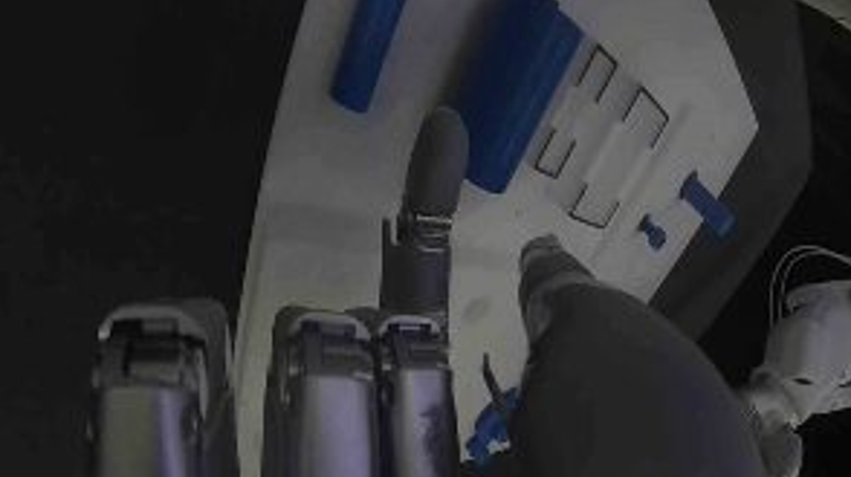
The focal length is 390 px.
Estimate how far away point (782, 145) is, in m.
0.378
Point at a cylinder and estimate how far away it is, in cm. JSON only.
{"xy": [507, 79], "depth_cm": 12.8}
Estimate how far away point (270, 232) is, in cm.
13.7
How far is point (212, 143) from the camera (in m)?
0.122
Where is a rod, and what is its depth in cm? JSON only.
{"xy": [377, 13], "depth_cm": 10.7}
